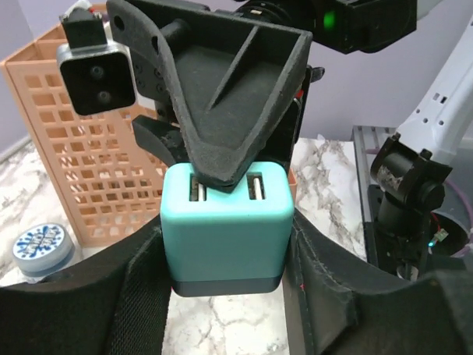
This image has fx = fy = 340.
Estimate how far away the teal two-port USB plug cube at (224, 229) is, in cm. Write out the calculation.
True size: about 3.9 cm
Edges: (162, 230), (291, 228)
Size in the image = sqrt((291 - 162)^2 + (230 - 228)^2) = 129 px
Depth = focal length * true size / size in the image = 340 * 3.9 / 129 = 10.3 cm
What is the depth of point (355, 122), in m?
0.76
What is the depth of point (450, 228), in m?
0.51
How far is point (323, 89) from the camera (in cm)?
72.4
